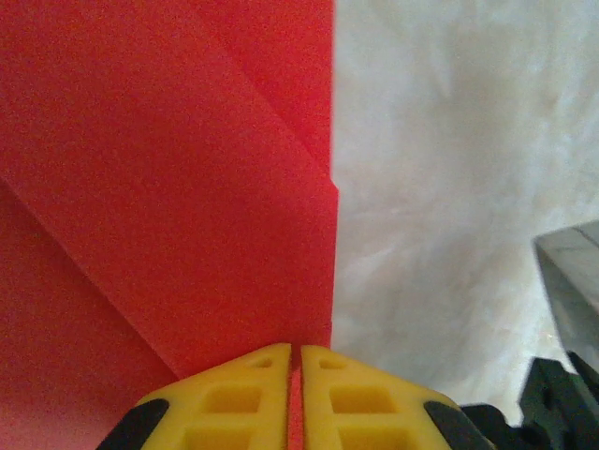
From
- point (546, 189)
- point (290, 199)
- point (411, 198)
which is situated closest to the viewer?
point (290, 199)

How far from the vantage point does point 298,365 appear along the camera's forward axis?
0.091m

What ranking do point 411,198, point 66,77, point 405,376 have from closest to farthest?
point 66,77 → point 411,198 → point 405,376

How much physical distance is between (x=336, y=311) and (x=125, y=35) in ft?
0.275

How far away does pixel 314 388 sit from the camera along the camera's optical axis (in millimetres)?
68

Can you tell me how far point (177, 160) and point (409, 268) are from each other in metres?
0.088

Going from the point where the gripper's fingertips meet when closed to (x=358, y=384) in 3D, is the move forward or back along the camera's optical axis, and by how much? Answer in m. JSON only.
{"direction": "back", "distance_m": 0.024}

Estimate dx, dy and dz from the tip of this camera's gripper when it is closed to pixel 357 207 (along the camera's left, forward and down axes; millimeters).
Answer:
(-17, 7, -40)

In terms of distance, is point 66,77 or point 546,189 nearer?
point 66,77

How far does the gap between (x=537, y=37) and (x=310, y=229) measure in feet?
0.404

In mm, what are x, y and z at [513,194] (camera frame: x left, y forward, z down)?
(-96, 160, -15)

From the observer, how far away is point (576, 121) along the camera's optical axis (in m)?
0.182

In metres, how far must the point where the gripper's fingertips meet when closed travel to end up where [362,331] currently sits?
0.032

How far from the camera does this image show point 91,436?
0.071 meters

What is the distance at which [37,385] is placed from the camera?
6.3 centimetres

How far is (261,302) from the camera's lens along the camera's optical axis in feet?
0.272

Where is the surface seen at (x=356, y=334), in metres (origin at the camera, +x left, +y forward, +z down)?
(-0.020, 0.116, 0.033)

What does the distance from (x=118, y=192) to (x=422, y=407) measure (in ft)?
0.205

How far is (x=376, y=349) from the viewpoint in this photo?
0.126 m

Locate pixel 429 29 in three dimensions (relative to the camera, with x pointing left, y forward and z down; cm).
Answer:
(-3.7, 9.9, -5.4)

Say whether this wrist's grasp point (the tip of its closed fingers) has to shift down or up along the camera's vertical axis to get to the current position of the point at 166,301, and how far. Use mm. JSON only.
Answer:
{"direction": "up", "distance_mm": 20}

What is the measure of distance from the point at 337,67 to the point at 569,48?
0.134 m

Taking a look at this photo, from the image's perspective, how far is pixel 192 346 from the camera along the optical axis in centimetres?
7.6

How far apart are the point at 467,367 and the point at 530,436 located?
0.068 metres

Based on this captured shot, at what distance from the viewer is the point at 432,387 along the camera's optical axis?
16.2 cm

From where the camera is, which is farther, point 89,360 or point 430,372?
point 430,372

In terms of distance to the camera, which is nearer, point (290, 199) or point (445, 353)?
point (290, 199)
